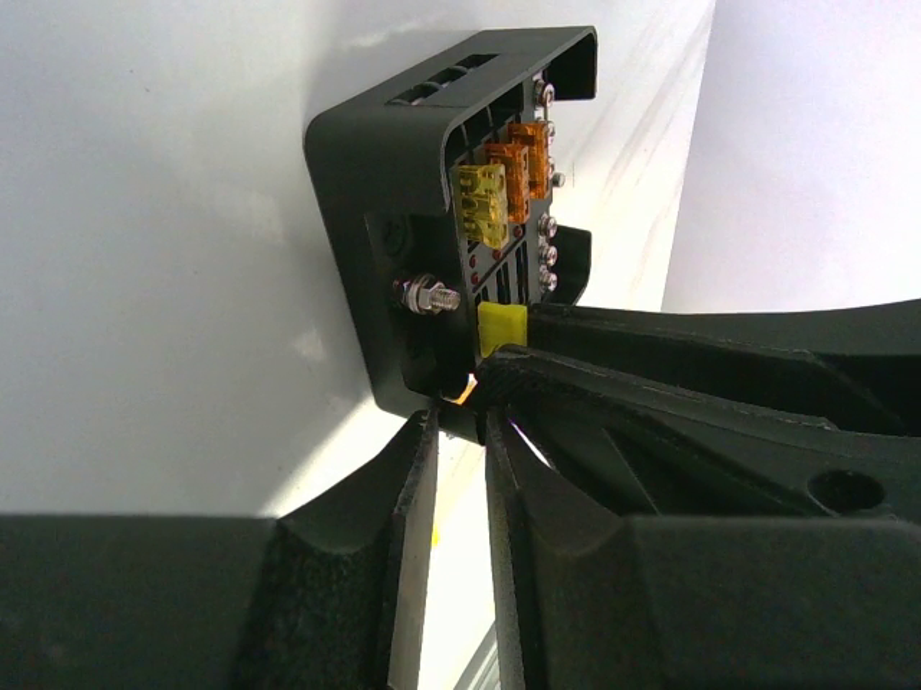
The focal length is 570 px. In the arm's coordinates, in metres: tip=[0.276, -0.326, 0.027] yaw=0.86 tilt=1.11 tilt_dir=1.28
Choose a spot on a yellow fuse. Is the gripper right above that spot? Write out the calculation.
Yellow fuse: pixel (481, 183)
Spot straight below the gripper: (436, 414)
Gap right in the picture ≈ 0.007 m
Gap up in the picture ≈ 0.060 m
Picture right, in the arm's axes = (cos(yaw), sin(yaw)) = (cos(0.86), sin(0.86)) = (0.652, 0.758)
Picture up, in the arm's axes = (-sin(yaw), cos(yaw)) = (-0.758, 0.652)
Move = gap right × picture right + gap up × picture up = 0.007 × (0.652, 0.758) + 0.060 × (-0.758, 0.652) = (-0.041, 0.044) m
New position = tip + move = (0.276, -0.326) + (-0.041, 0.044) = (0.235, -0.282) m
Length of the move = √((-0.041)² + 0.044²) = 0.060 m
Lined up (within 0.02 m)? 0.060 ≥ 0.02, so no
